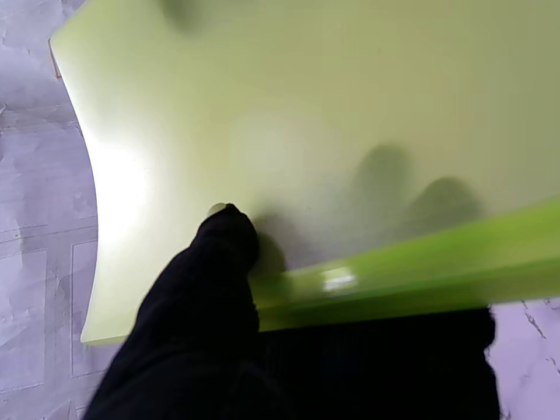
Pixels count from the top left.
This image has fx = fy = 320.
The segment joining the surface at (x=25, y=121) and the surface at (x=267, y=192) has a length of 30.7 in.
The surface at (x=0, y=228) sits 22.3 in from the camera.
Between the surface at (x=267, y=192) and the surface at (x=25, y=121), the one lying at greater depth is the surface at (x=25, y=121).
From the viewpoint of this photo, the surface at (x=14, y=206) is 23.0 in away.
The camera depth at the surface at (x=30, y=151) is 25.1 in.
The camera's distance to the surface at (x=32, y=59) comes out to 28.5 in.
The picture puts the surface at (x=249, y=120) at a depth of 5.6 in.
